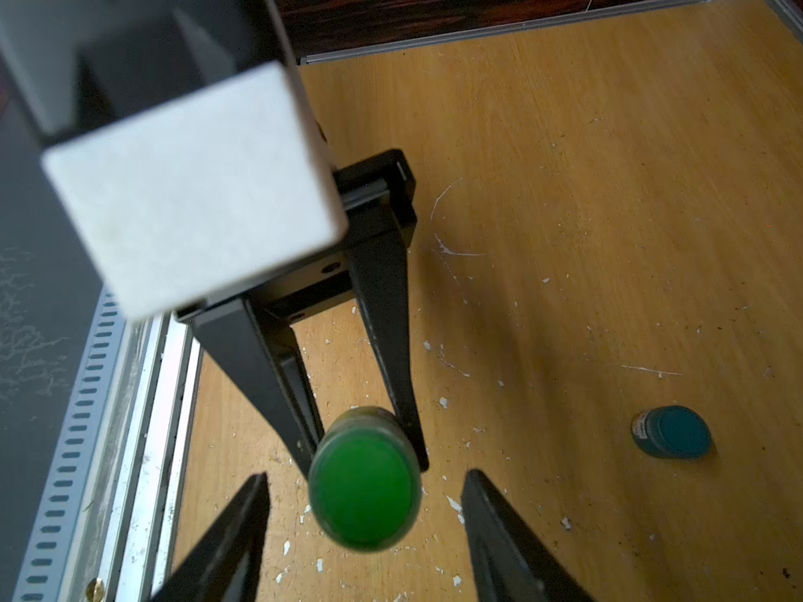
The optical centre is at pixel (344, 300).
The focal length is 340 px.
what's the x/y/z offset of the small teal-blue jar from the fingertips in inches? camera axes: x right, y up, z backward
8.7, -1.5, -5.5
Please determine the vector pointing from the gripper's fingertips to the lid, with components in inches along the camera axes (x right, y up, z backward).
0.1, 0.0, 0.1
